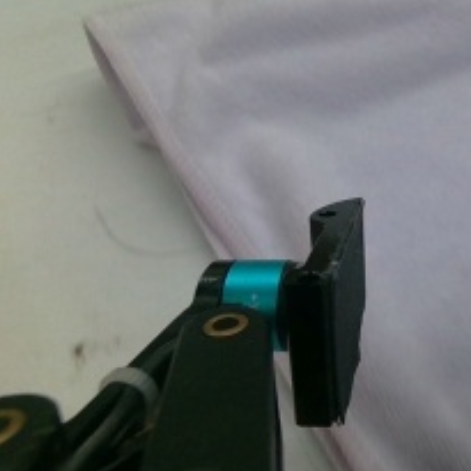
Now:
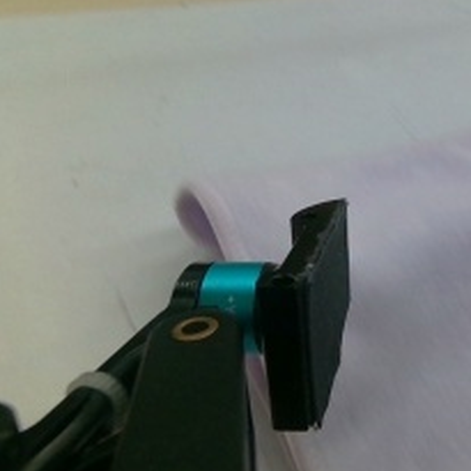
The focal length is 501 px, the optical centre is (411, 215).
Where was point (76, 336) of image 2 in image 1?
[58, 247]
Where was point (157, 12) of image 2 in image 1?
out of view
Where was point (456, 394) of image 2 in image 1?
[434, 263]
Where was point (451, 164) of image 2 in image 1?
[425, 61]
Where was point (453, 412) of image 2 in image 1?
[432, 280]
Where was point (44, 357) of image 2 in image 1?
[30, 267]
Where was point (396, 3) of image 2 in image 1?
out of view
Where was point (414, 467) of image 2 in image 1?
[392, 331]
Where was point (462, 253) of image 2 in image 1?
[439, 139]
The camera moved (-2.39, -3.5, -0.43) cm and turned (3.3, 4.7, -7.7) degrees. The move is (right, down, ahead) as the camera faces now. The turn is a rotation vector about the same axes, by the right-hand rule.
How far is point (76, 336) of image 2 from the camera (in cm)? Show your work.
Same point in image 1: (58, 247)
Lens distortion: small
With the camera's turn undone = (58, 247) rotated by (-3.3, -4.7, 7.7) degrees = (-12, 225)
Shift in y = 225 - 336 = -111 px
Pixels from centre = 225 - 215 = 10 px
Depth = (focal length * move down - pixels from centre * move ahead) / shift = (501 * (-3.5) - 10 * (-0.43)) / (-111) = (-1753.5 - (-4.3)) / (-111) = -1749.2 / (-111) = 15.8 cm
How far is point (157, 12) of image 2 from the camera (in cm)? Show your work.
Same point in image 1: out of view, so can't triangulate
Estimated depth ~ 29.0 cm
